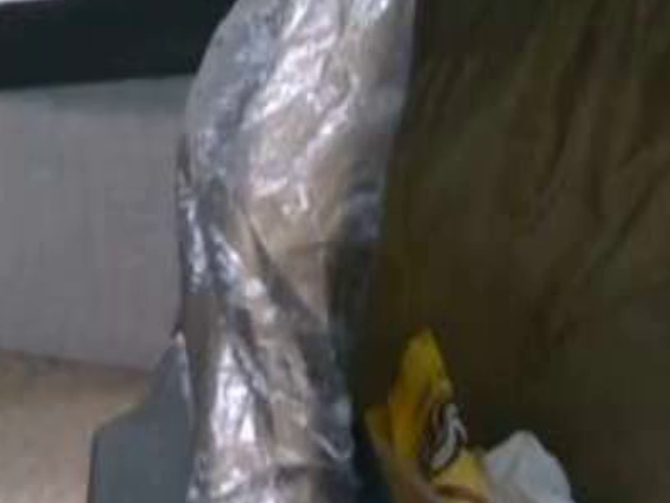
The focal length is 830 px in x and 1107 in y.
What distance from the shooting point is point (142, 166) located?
0.498m

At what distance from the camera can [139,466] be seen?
0.114 m

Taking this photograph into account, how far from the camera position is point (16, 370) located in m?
0.573

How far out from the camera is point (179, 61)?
18.80 inches

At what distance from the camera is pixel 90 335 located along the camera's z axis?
22.58 inches

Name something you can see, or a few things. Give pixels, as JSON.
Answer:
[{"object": "dark liner", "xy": [282, 311]}]

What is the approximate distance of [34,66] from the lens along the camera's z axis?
0.446 m

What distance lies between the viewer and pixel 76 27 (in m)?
0.434

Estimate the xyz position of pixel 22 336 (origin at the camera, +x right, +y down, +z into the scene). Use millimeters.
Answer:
(-226, 45, 567)

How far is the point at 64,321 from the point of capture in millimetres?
565

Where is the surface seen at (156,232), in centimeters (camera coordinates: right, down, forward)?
(-11.6, -1.0, 52.9)
